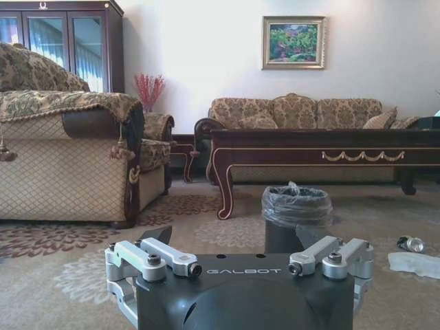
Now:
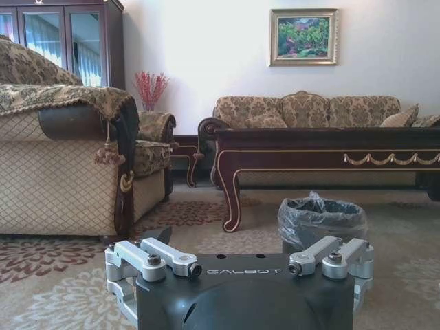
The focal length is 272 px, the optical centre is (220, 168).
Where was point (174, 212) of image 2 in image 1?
[173, 204]
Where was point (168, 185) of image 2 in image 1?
[167, 181]
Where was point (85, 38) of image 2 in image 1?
[87, 42]
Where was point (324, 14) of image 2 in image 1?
[312, 21]
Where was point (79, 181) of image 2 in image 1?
[93, 174]
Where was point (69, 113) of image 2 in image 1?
[89, 116]
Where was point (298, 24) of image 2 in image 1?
[289, 30]
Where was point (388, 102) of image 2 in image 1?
[371, 105]
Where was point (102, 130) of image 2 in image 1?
[115, 131]
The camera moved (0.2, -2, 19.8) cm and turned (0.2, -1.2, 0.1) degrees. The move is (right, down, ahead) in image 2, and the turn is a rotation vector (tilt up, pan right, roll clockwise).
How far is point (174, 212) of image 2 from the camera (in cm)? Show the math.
Same point in image 1: (173, 204)
Lens distortion: small
With the camera's turn undone = (173, 204) rotated by (-0.2, 1.2, -0.1) degrees = (179, 205)
Shift in y = 205 - 212 = -7 px, too small to triangulate
Depth by eye ≈ 172.4 cm
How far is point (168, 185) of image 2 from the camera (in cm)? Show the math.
Same point in image 1: (167, 181)
Lens distortion: small
With the camera's turn undone = (167, 181) rotated by (-0.2, 1.2, -0.1) degrees = (173, 182)
Shift in x = 173 - 168 = 5 px, too small to triangulate
Depth by eye ≈ 200.9 cm
